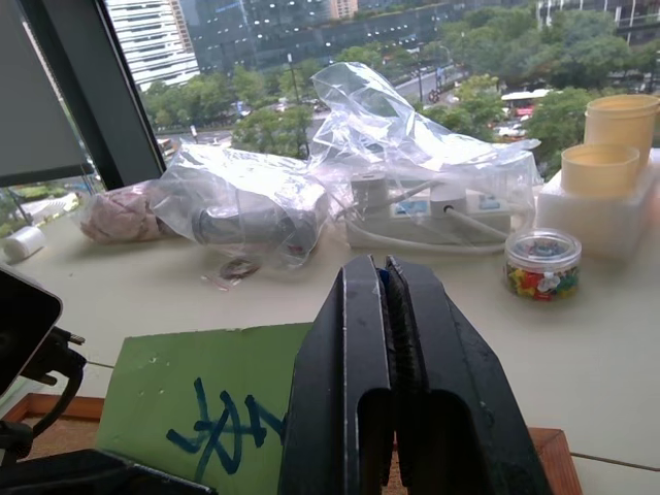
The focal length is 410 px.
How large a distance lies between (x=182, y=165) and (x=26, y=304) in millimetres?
399

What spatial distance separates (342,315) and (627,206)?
0.40 meters

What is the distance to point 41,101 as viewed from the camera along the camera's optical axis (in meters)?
0.81

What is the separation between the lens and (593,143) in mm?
422

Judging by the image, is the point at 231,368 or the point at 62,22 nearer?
the point at 231,368

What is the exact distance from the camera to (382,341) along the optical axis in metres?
0.07

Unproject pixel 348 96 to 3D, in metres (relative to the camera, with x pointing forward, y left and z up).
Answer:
(0.496, -0.027, 0.185)

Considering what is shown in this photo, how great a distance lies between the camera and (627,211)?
1.191 ft

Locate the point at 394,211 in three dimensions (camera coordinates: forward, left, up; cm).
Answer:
(44.9, -7.6, 3.9)

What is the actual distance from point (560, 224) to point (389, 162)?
0.18m

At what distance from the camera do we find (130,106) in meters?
0.95

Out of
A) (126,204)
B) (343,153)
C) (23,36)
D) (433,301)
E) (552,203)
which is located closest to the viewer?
(433,301)

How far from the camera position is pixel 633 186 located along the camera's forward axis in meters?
0.37

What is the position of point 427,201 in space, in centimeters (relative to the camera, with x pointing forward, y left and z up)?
(44.0, -11.0, 5.0)

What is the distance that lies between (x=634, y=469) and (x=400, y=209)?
0.965 ft

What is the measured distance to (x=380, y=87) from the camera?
0.48m

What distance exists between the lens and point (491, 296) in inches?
14.31

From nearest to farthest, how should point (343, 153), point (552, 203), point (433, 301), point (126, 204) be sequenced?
point (433, 301) < point (552, 203) < point (343, 153) < point (126, 204)

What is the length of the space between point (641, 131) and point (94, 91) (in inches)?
38.46

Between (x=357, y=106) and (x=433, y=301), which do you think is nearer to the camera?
(x=433, y=301)

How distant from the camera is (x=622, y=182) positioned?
0.36 metres

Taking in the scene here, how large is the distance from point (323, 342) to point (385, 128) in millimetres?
435

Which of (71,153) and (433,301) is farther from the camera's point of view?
(71,153)
